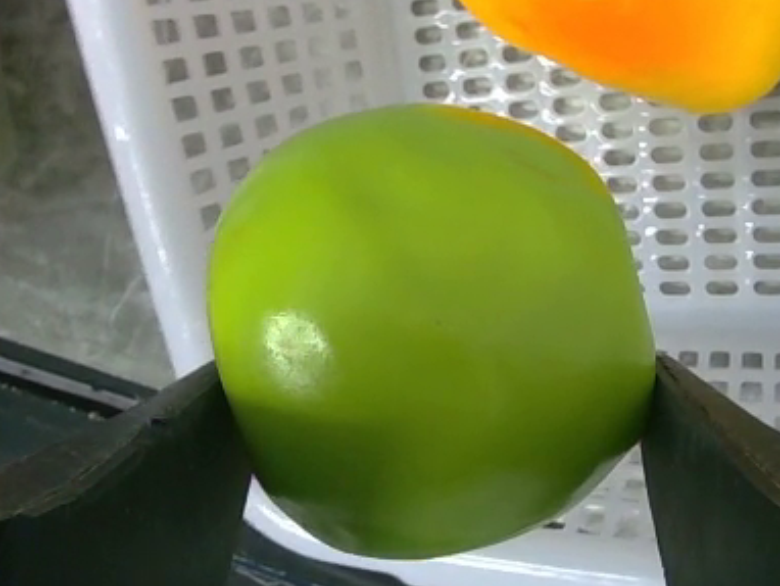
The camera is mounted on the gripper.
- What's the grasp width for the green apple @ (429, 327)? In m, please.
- My estimate is 0.066 meters.
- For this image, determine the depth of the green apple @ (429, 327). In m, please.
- The green apple @ (429, 327) sits about 0.111 meters away.
